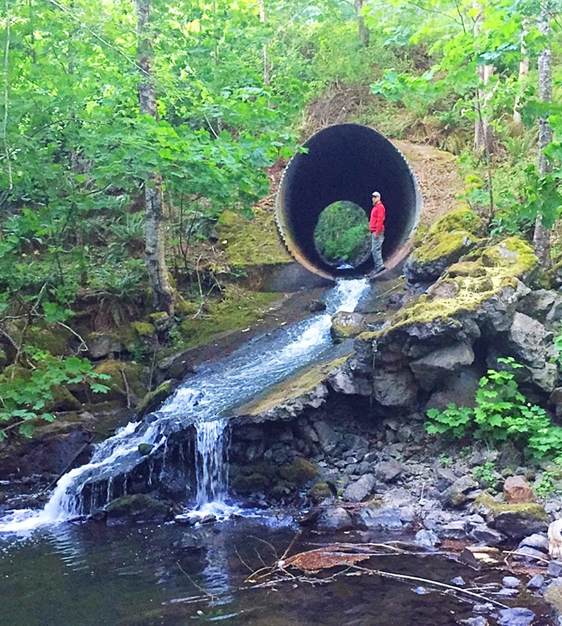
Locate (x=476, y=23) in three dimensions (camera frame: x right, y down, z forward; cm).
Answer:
(218, -323, 658)

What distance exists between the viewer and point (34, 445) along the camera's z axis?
308 inches

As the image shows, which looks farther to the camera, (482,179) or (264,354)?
(482,179)

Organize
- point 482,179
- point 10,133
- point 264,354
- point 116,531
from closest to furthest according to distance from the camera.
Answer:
point 10,133 → point 116,531 → point 264,354 → point 482,179

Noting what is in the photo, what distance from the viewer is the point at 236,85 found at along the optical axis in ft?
25.2

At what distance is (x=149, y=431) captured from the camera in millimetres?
7508

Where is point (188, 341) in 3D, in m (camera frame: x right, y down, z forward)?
(-1.56, 0.49, 9.95)

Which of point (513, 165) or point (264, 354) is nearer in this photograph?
point (264, 354)

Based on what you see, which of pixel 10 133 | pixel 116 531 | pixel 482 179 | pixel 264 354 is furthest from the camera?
pixel 482 179

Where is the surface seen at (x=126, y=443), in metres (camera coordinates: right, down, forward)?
(-1.98, 1.67, 7.57)

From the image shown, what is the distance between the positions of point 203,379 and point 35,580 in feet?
13.4

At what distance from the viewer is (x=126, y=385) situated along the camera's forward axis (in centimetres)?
896

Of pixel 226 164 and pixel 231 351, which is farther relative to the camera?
pixel 231 351

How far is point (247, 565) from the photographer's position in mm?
5000

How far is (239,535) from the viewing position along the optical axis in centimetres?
578

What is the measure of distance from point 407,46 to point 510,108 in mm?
7794

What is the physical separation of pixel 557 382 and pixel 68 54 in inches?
245

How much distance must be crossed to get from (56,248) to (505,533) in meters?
6.82

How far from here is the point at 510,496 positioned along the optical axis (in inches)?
223

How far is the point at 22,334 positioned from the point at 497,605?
19.7ft

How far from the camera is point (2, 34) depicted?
4.92 metres

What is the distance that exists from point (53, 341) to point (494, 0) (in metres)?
7.46

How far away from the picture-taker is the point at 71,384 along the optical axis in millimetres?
8797
